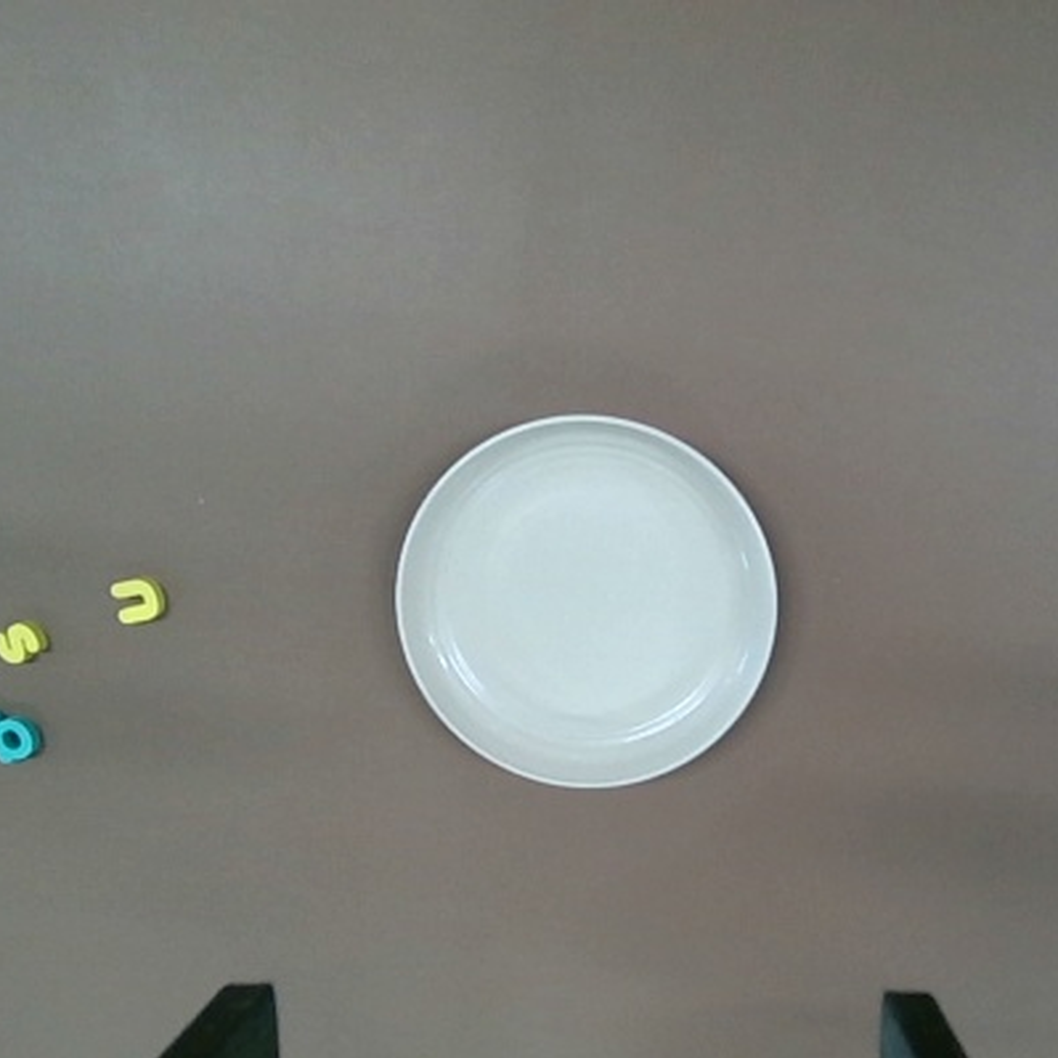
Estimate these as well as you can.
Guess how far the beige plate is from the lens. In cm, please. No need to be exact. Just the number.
55
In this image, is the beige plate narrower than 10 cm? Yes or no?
no
